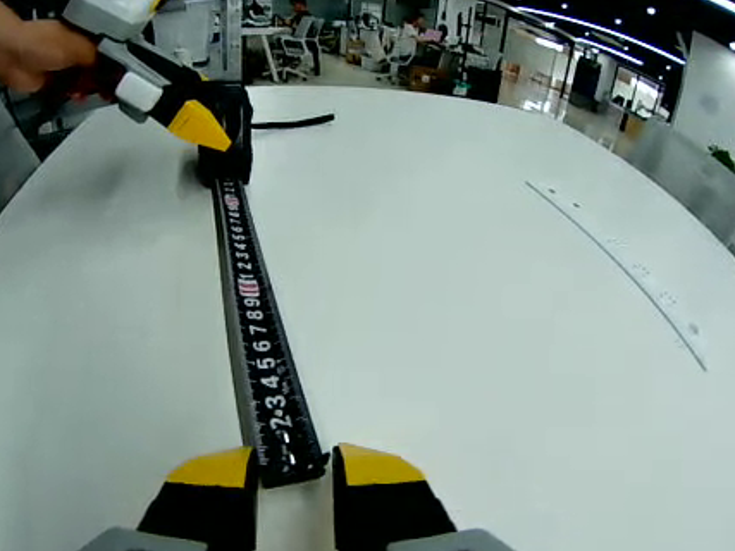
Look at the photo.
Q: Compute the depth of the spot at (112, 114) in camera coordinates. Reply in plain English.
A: Close to 17.6 in.
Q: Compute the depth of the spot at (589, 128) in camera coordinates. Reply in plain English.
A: Close to 169.0 in.
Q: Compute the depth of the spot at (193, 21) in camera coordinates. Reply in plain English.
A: Close to 36.2 in.
